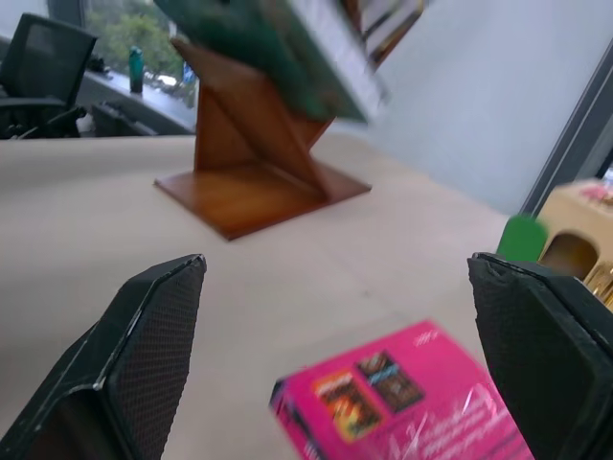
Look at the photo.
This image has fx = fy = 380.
the spot at (102, 342) distance from lens - 6.3 cm
larger camera distance the spot at (596, 218) or the spot at (152, 419) - the spot at (596, 218)
d(the spot at (299, 161), the spot at (596, 218)) - 33.3 cm
the spot at (297, 396) z distance from camera - 23.1 cm
dist the spot at (501, 381) to the spot at (102, 342) - 8.2 cm
depth to the spot at (561, 355) - 6.4 cm
